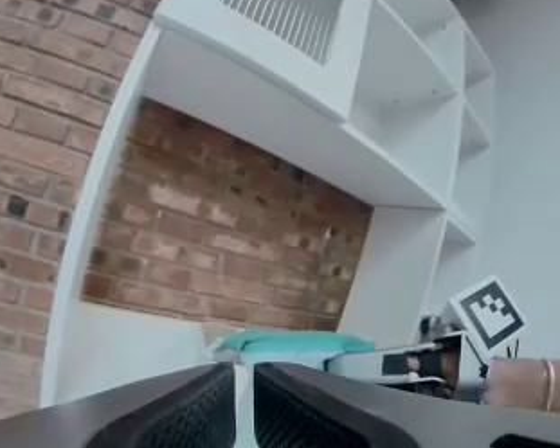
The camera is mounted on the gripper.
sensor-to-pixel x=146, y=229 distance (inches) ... 22
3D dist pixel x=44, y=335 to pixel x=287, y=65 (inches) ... 28
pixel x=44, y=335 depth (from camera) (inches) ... 17
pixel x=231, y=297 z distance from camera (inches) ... 27
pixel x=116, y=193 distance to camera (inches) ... 20
